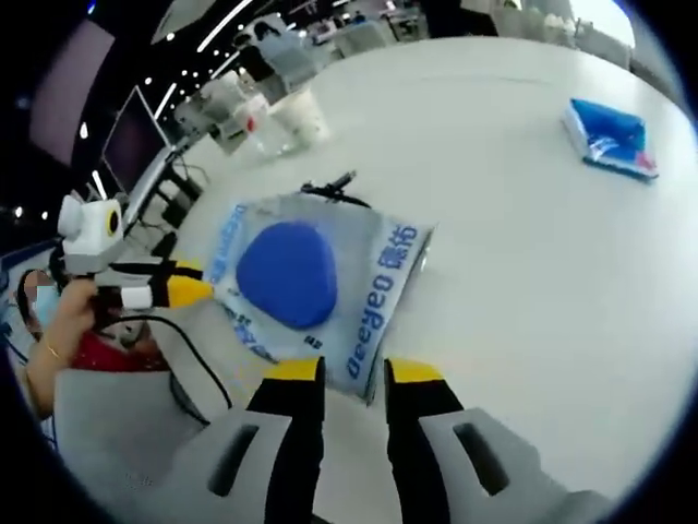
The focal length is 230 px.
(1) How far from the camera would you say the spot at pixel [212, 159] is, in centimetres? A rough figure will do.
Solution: approx. 152 cm
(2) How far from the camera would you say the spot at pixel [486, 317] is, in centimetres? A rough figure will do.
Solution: approx. 12 cm
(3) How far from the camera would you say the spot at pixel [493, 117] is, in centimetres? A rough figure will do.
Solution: approx. 20 cm
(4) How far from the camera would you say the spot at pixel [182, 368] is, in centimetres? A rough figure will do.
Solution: approx. 20 cm
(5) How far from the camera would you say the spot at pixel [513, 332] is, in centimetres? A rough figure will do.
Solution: approx. 10 cm
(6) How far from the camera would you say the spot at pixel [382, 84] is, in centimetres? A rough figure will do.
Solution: approx. 37 cm
